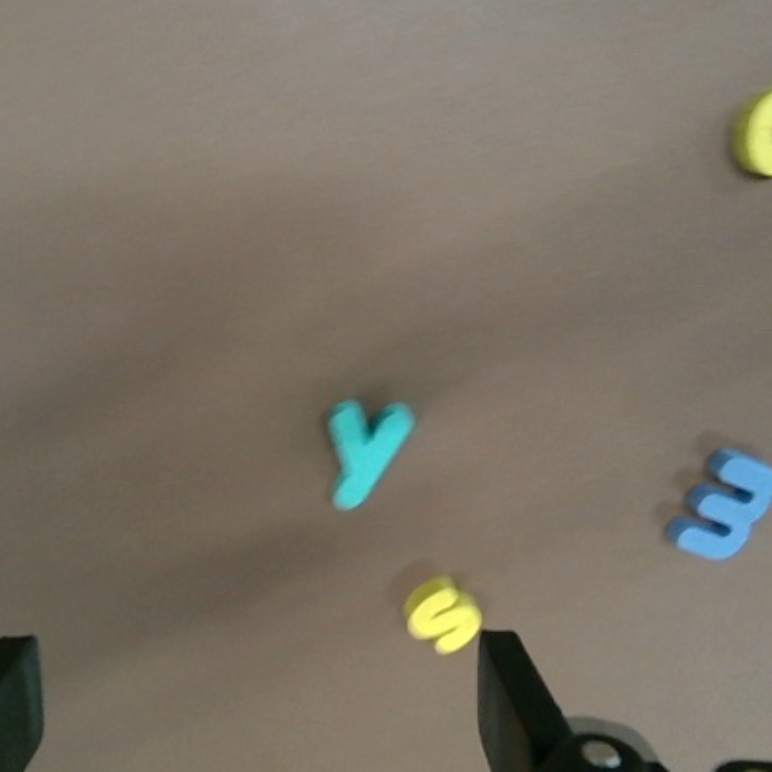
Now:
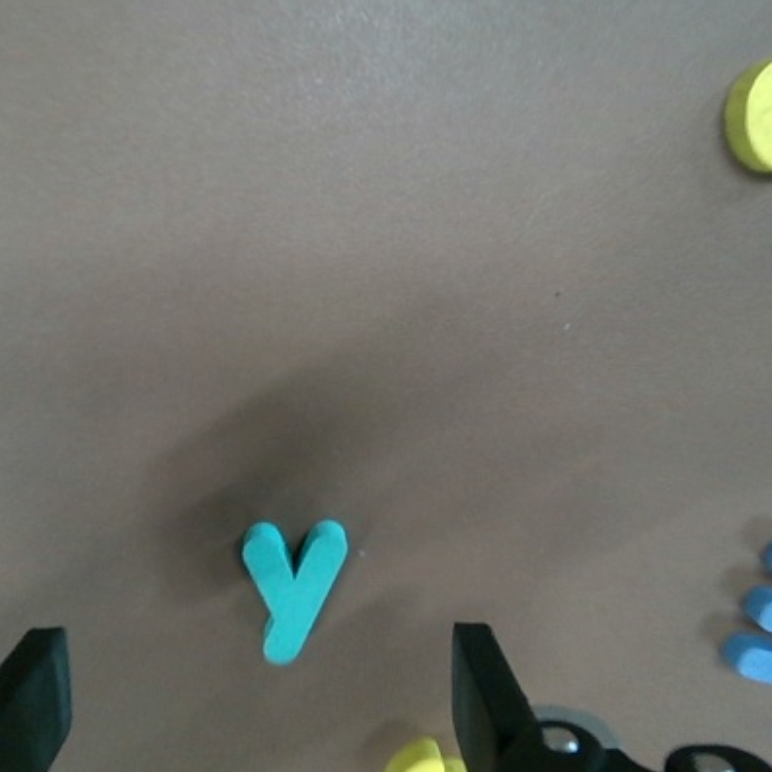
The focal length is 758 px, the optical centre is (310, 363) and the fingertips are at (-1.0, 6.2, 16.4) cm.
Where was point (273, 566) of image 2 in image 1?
[352, 434]
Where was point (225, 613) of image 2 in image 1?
[305, 466]
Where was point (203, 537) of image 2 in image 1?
[297, 406]
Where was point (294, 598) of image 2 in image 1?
[365, 459]
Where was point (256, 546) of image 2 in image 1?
[341, 418]
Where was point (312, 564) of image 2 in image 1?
[383, 434]
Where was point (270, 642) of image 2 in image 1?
[340, 492]
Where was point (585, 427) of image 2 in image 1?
[594, 353]
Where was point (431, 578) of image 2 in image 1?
[466, 454]
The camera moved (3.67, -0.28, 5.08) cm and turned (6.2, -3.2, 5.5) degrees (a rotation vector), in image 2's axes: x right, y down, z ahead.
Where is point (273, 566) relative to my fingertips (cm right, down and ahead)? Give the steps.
Match in image 1: (352, 434)
Lens distortion: small
With the camera's turn undone = (352, 434) rotated by (-6.2, 3.2, -5.5) degrees = (406, 512)
Disparity in x = 406 − 273 = 133 px
Pixels from centre = 406 − 310 = 96 px
Depth = (focal length × move right − pixels from centre × move ahead) ÷ disparity = (758 × 3.67 − 96 × 5.08) ÷ 133 = (2781.86 − 487.68) ÷ 133 = 2294.18 ÷ 133 = 17.2 cm
Right of the camera = (x − centre x) × depth ÷ focal length = (273 − 310) × 17.2 ÷ 758 = -0.8 cm
Down from the camera = (y − centre y) × depth ÷ focal length = (566 − 363) × 17.2 ÷ 758 = 4.6 cm
From the fingertips = (right, down, depth) − fingertips = (-0.8, 4.6, 17.2) − (-1.0, 6.2, 16.4) = (0.2, -1.6, 0.8) cm
Would the fingertips close on that exact spot? maybe
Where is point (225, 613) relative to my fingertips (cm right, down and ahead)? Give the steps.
Match in image 1: (305, 466)
Lens distortion: small
With the camera's turn undone = (305, 466) rotated by (-6.2, 3.2, -5.5) degrees = (362, 549)
Disparity in x = 362 − 225 = 137 px
Pixels from centre = 362 − 310 = 52 px
Depth = (focal length × move right − pixels from centre × move ahead) ÷ disparity = (758 × 3.67 − 52 × 5.08) ÷ 137 = (2781.86 − 264.16) ÷ 137 = 2517.7 ÷ 137 = 18.4 cm
Right of the camera = (x − centre x) × depth ÷ focal length = (225 − 310) × 18.4 ÷ 758 = -2.1 cm
Down from the camera = (y − centre y) × depth ÷ focal length = (613 − 363) × 18.4 ÷ 758 = 6.1 cm
From the fingertips = (right, down, depth) − fingertips = (-2.1, 6.1, 18.4) − (-1.0, 6.2, 16.4) = (-1.1, -0.1, 2.0) cm
Would the fingertips close on that exact spot? no
